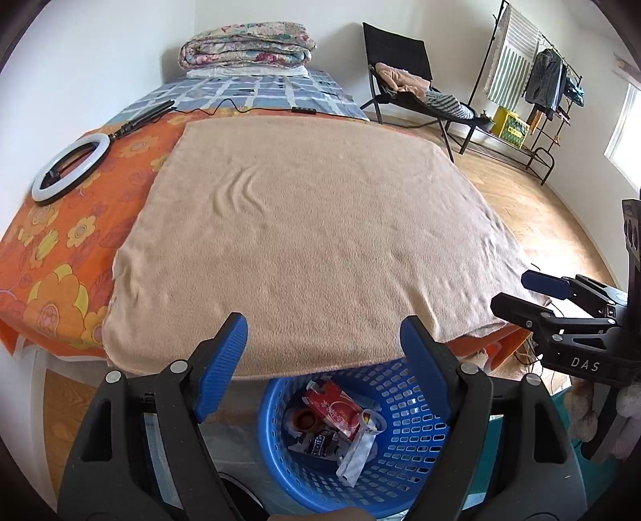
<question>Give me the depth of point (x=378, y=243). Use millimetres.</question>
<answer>around 300 millimetres</answer>
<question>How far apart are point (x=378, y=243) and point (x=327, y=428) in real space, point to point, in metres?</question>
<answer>around 0.313 metres</answer>
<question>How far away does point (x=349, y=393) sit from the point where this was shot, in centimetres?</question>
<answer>around 41.6 centimetres</answer>
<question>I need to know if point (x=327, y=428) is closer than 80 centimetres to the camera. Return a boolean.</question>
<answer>true</answer>
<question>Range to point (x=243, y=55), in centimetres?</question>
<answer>around 92.3 centimetres</answer>
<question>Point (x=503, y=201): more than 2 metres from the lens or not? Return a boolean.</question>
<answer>false</answer>
